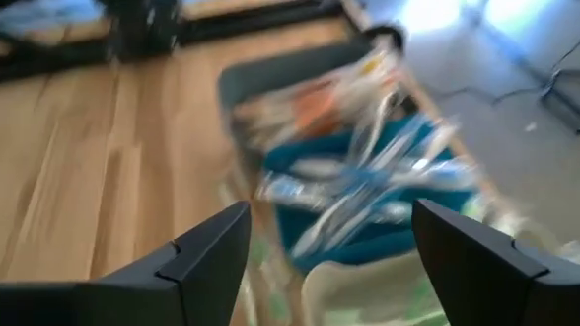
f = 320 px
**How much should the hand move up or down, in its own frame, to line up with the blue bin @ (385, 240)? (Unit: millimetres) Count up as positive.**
-106

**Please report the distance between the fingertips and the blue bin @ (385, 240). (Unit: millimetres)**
177

